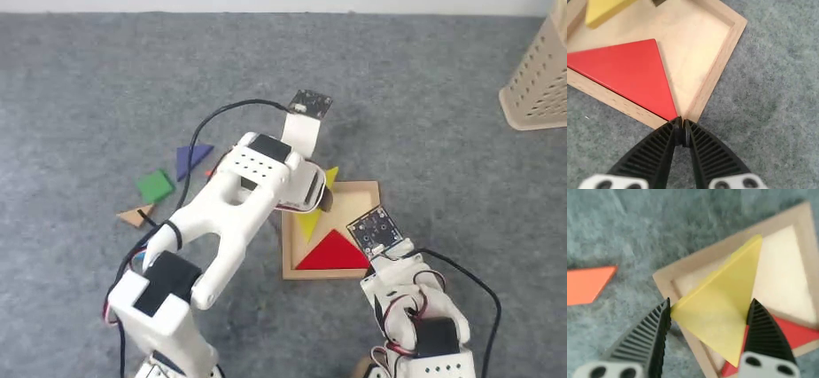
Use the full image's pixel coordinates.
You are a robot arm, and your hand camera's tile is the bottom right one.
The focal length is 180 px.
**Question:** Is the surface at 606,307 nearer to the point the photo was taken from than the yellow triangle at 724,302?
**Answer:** no

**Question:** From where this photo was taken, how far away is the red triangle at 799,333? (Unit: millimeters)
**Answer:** 143 mm or so.

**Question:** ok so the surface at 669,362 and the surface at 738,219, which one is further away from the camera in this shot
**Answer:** That would be the surface at 669,362.

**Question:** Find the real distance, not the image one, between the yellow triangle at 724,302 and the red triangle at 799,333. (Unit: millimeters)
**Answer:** 82 mm

